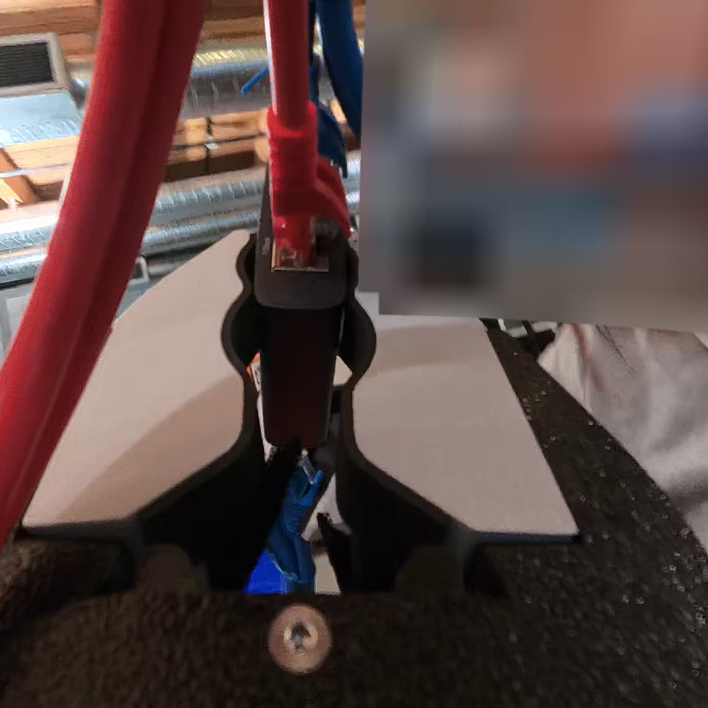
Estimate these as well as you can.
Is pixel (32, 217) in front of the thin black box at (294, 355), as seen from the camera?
No
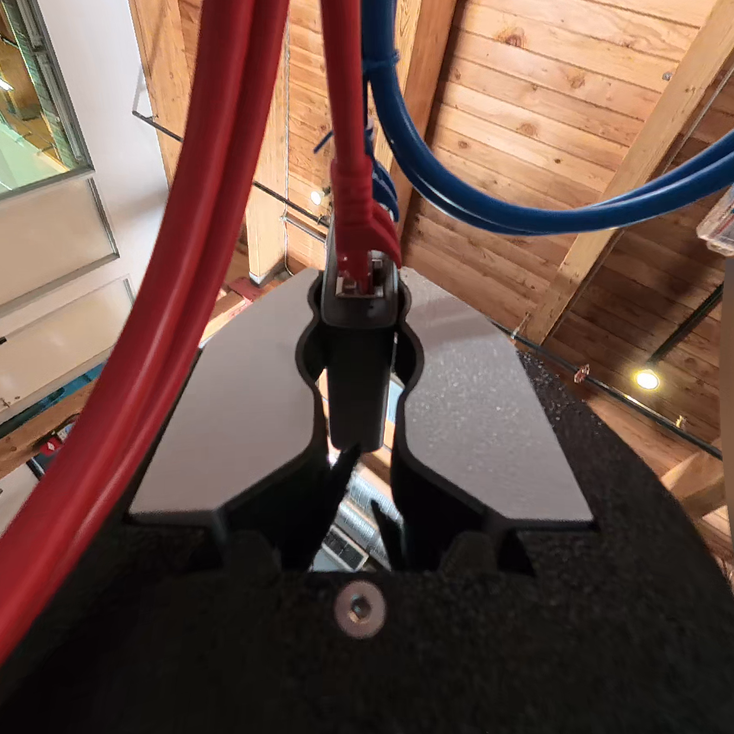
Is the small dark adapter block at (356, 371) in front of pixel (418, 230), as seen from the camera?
Yes
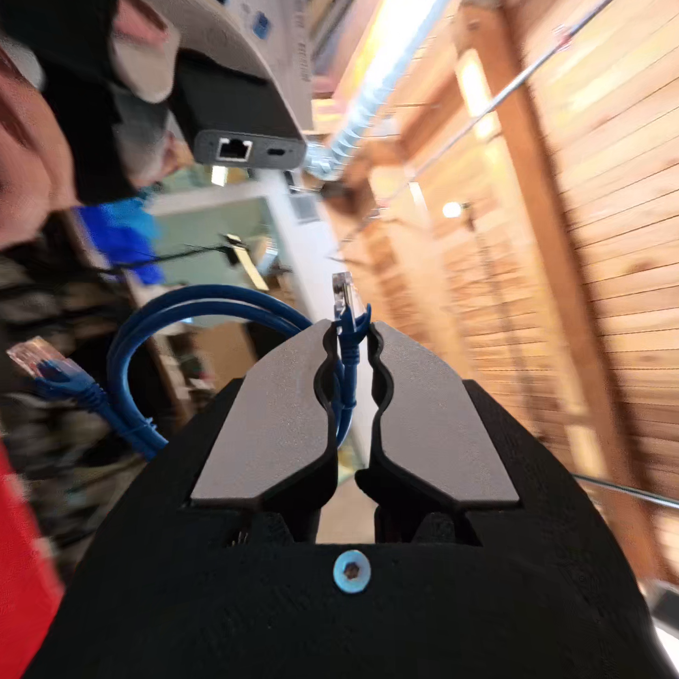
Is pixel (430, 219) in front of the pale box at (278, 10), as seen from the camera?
No
